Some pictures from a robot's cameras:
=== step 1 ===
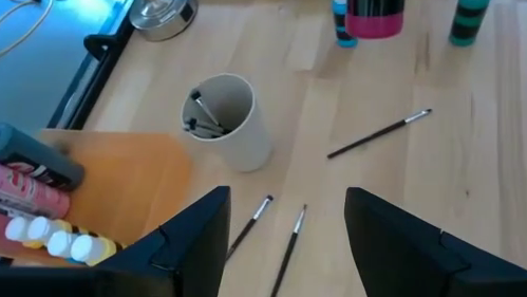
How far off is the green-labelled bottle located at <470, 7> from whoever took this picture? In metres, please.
0.407 m
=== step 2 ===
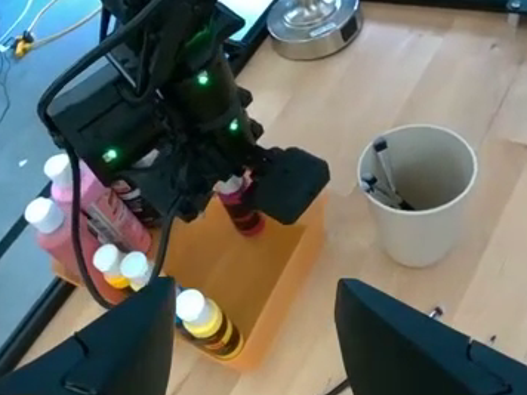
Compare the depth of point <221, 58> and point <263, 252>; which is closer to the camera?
point <221, 58>
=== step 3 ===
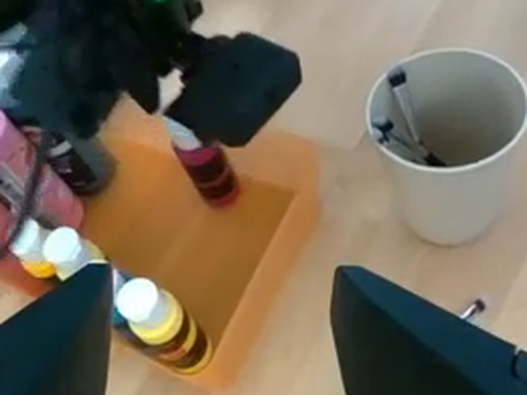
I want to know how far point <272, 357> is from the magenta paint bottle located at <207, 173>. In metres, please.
0.140 m
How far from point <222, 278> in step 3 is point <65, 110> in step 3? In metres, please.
0.217 m
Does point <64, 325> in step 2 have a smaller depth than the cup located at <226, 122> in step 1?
no
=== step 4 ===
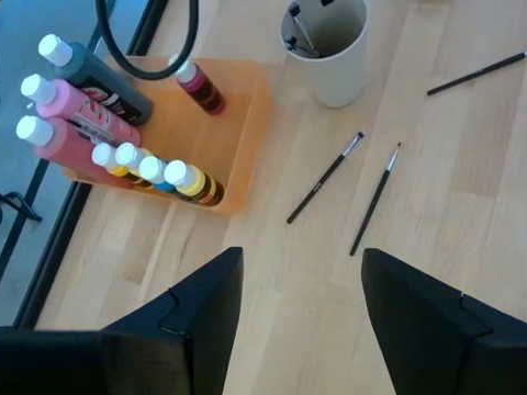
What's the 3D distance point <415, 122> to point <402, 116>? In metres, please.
0.016 m
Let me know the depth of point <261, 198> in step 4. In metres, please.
0.447 m
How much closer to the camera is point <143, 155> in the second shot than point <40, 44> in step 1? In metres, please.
1.979 m
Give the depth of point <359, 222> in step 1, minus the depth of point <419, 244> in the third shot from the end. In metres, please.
-0.323 m
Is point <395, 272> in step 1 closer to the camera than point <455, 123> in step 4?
yes
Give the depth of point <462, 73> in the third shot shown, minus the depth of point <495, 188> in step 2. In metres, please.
-0.083 m
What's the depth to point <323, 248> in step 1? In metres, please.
0.391 m
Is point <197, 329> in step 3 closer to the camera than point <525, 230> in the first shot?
no
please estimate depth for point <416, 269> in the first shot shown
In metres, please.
0.068 m
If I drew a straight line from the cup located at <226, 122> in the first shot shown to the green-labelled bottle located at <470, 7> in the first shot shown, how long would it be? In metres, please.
0.324 m
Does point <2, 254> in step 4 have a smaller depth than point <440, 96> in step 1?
no
